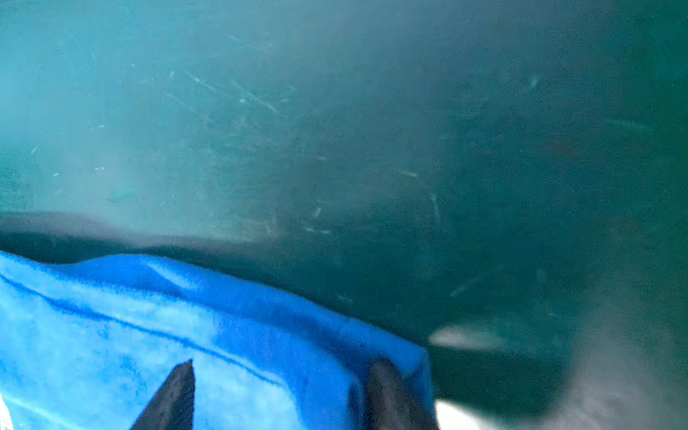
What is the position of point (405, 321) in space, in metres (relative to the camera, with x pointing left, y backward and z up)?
(-0.014, -0.100, -0.025)

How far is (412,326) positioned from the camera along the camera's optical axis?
100mm

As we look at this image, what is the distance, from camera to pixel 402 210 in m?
0.09

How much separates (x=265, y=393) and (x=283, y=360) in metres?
0.01

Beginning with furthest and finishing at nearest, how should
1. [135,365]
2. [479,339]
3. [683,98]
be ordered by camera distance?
[135,365]
[479,339]
[683,98]

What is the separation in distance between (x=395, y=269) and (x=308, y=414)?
0.04m

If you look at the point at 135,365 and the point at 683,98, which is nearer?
the point at 683,98

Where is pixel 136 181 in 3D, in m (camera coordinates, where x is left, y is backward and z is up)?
(0.072, -0.115, 0.011)

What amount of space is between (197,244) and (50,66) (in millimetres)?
86

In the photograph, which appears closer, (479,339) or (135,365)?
(479,339)

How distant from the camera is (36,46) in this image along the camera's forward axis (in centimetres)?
11.4

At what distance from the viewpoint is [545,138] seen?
0.08 m

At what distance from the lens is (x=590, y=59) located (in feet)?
0.25

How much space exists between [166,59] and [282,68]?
4.0cm

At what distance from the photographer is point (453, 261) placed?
0.09 m

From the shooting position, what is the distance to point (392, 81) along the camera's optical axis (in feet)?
0.28

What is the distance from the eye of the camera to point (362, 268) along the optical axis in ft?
0.33

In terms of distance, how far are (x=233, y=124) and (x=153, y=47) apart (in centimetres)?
3.6

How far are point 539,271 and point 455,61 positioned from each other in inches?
1.80

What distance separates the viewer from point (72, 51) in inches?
4.34

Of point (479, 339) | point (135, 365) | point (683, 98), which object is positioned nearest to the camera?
point (683, 98)

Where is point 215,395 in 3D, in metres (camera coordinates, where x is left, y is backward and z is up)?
(0.042, -0.116, -0.053)

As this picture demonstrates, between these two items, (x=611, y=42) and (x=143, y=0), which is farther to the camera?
(x=143, y=0)
